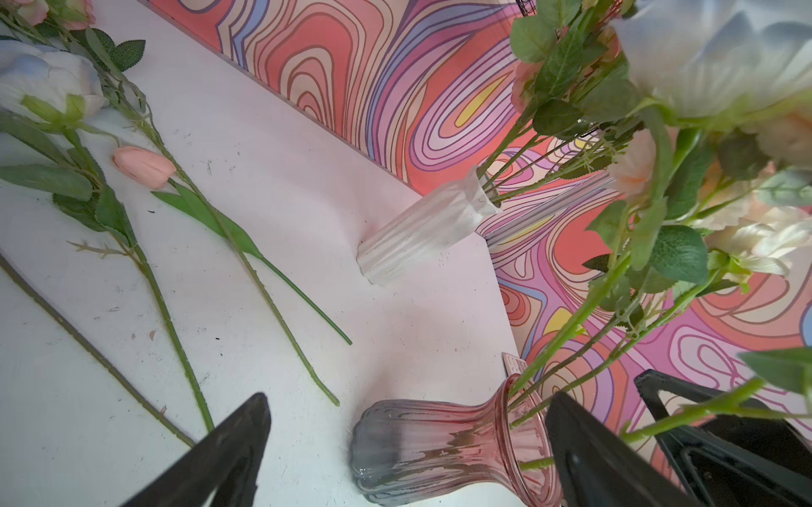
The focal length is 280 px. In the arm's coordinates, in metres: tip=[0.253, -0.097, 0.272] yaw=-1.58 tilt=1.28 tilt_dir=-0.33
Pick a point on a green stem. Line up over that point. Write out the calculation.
Green stem: at (167, 423)
Where the gripper would land: (171, 464)
Gap right in the picture ≈ -0.014 m
Gap up in the picture ≈ 0.026 m
Picture right, in the arm's axes = (cos(yaw), sin(yaw)) = (cos(-1.58), sin(-1.58)) = (-0.009, -1.000)
Picture up, in the arm's axes = (-sin(yaw), cos(yaw)) = (1.000, -0.009)
Move = gap right × picture right + gap up × picture up = -0.014 × (-0.009, -1.000) + 0.026 × (1.000, -0.009) = (0.026, 0.014) m
Target = tip + move = (0.253, -0.097) + (0.026, 0.014) = (0.279, -0.083) m
Length of the move = √(0.026² + 0.014²) = 0.030 m
Already lined up (within 0.02 m)? 0.030 ≥ 0.02, so no
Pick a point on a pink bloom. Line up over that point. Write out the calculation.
Pink bloom: at (525, 71)
Where the gripper would land: (171, 464)
Gap right in the picture ≈ 0.109 m
Gap up in the picture ≈ 0.318 m
Picture right, in the arm's axes = (cos(yaw), sin(yaw)) = (cos(-1.58), sin(-1.58)) = (-0.009, -1.000)
Picture up, in the arm's axes = (-sin(yaw), cos(yaw)) = (1.000, -0.009)
Move = gap right × picture right + gap up × picture up = 0.109 × (-0.009, -1.000) + 0.318 × (1.000, -0.009) = (0.317, -0.112) m
Target = tip + move = (0.253, -0.097) + (0.317, -0.112) = (0.570, -0.209) m
Length of the move = √(0.317² + (-0.112)²) = 0.336 m
Already lined up (within 0.02 m)? 0.336 ≥ 0.02, so no
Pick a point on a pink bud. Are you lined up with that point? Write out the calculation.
Pink bud: at (142, 164)
Where the gripper would land: (171, 464)
Gap right in the picture ≈ -0.130 m
Gap up in the picture ≈ 0.222 m
Picture right, in the arm's axes = (cos(yaw), sin(yaw)) = (cos(-1.58), sin(-1.58)) = (-0.009, -1.000)
Picture up, in the arm's axes = (-sin(yaw), cos(yaw)) = (1.000, -0.009)
Move = gap right × picture right + gap up × picture up = -0.130 × (-0.009, -1.000) + 0.222 × (1.000, -0.009) = (0.223, 0.128) m
Target = tip + move = (0.253, -0.097) + (0.223, 0.128) = (0.476, 0.031) m
Length of the move = √(0.223² + 0.128²) = 0.257 m
Lined up (within 0.02 m)? 0.257 ≥ 0.02, so no
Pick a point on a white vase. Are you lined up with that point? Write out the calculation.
White vase: at (444, 217)
Where the gripper would land: (171, 464)
Gap right in the picture ≈ 0.161 m
Gap up in the picture ≈ 0.252 m
Picture right, in the arm's axes = (cos(yaw), sin(yaw)) = (cos(-1.58), sin(-1.58)) = (-0.009, -1.000)
Picture up, in the arm's axes = (-sin(yaw), cos(yaw)) = (1.000, -0.009)
Move = gap right × picture right + gap up × picture up = 0.161 × (-0.009, -1.000) + 0.252 × (1.000, -0.009) = (0.251, -0.163) m
Target = tip + move = (0.253, -0.097) + (0.251, -0.163) = (0.504, -0.260) m
Length of the move = √(0.251² + (-0.163)²) = 0.299 m
Lined up (within 0.02 m)? 0.299 ≥ 0.02, so no
